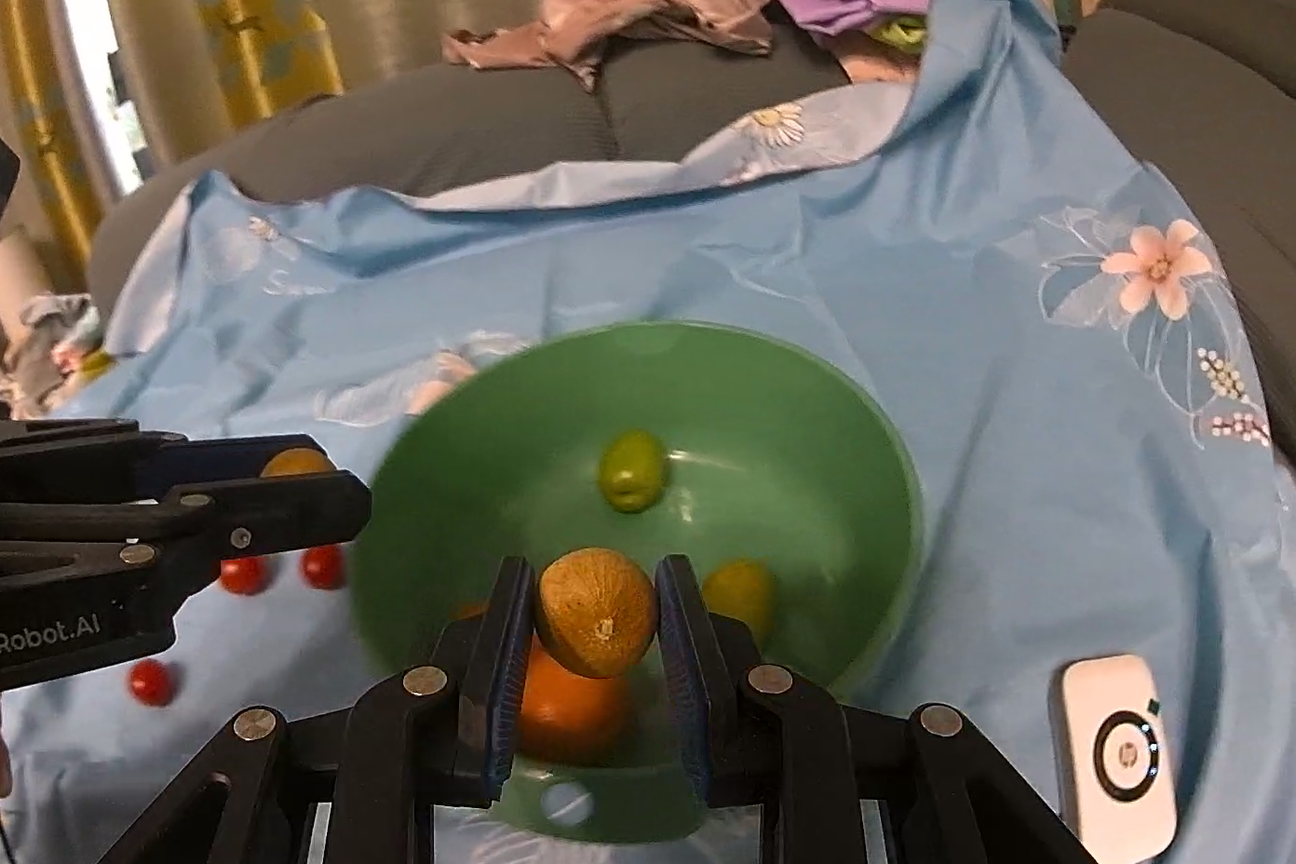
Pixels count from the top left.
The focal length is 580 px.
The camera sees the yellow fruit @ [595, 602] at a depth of 11 centimetres.
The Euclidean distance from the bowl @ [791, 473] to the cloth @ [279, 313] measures 53 centimetres.
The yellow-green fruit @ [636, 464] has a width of 3 centimetres.
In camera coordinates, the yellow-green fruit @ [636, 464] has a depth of 28 centimetres.
